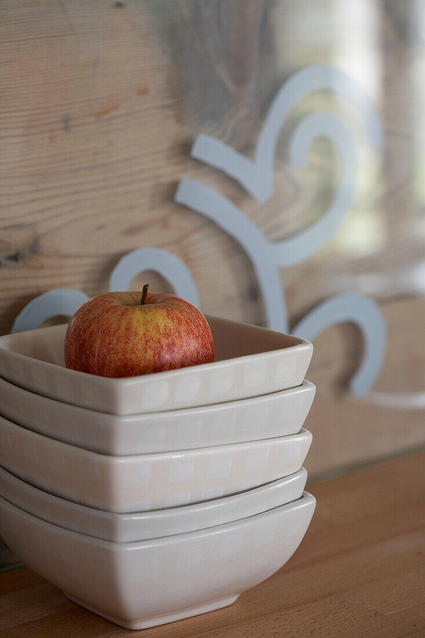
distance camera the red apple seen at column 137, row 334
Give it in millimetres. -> 507mm
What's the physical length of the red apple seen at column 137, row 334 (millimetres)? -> 73mm
